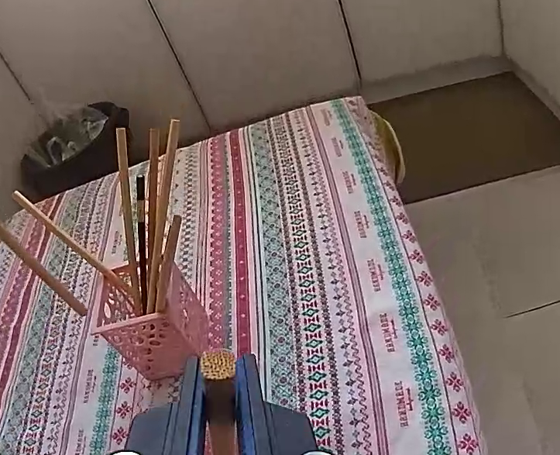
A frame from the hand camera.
Of the spot at pixel (x=15, y=359) and the spot at pixel (x=400, y=167), the one nearer the lens is the spot at pixel (x=15, y=359).
From the look of it, the spot at pixel (x=358, y=104) is 0.695 meters from the camera.
The estimated depth of the spot at pixel (x=558, y=256) from the camera is 0.756 meters.
A string stretched from the spot at pixel (x=412, y=21) to the spot at pixel (x=558, y=256) would measure 0.630 meters.
